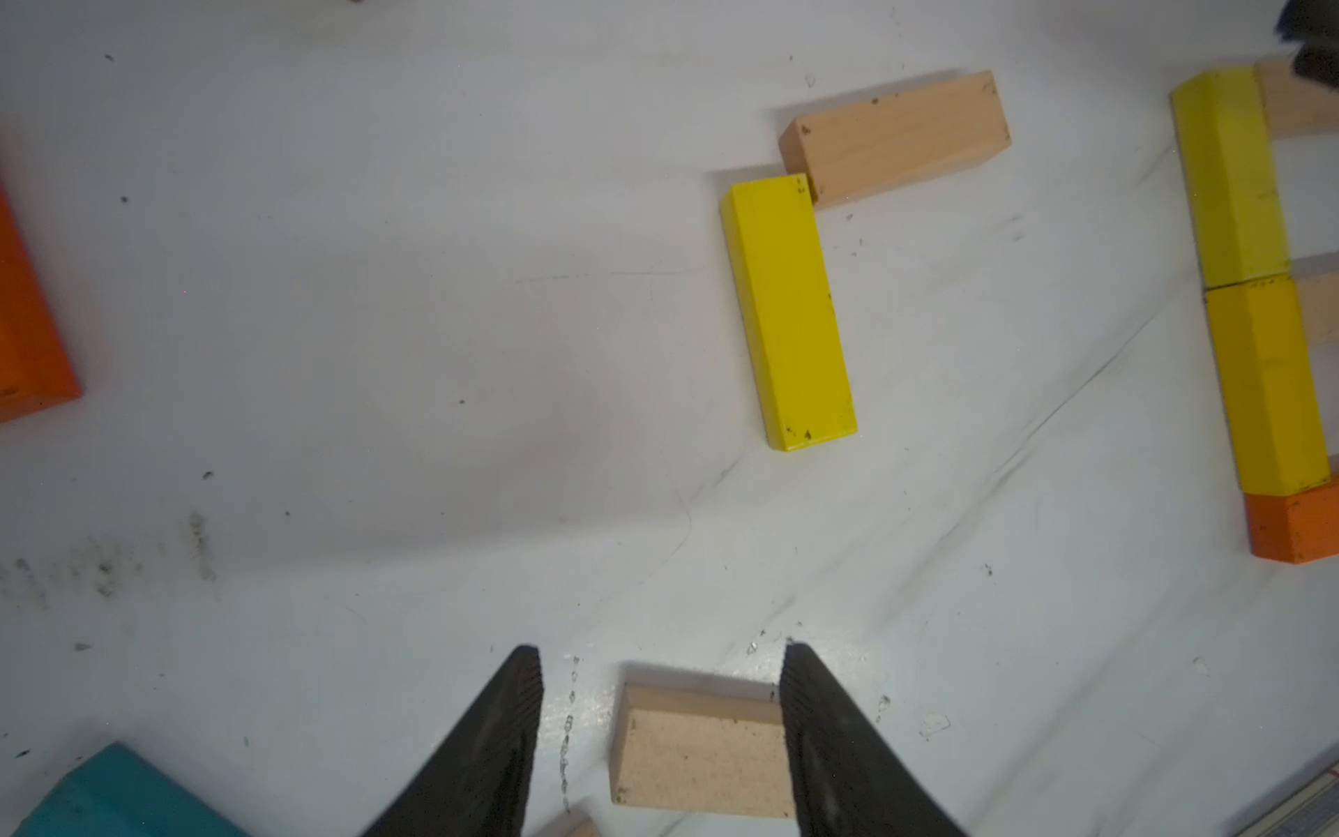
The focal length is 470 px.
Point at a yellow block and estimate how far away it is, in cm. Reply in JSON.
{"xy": [764, 207], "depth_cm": 16.1}
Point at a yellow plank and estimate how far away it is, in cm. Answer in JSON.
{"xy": [1215, 102], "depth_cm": 20.3}
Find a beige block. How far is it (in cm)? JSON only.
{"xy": [699, 748], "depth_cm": 15.5}
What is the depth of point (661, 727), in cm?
15.2
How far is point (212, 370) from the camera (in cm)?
14.4
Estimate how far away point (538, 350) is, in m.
0.162
